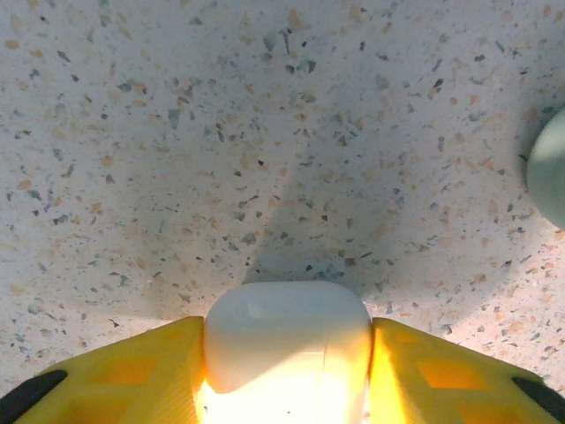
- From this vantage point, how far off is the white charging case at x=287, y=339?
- about 8.0 centimetres
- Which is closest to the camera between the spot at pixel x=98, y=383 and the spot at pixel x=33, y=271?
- the spot at pixel x=98, y=383
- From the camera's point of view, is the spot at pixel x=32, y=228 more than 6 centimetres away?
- yes
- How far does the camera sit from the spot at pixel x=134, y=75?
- about 7.6 centimetres
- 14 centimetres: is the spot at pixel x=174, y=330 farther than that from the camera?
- no
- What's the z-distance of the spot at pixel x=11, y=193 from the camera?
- about 8.4 centimetres
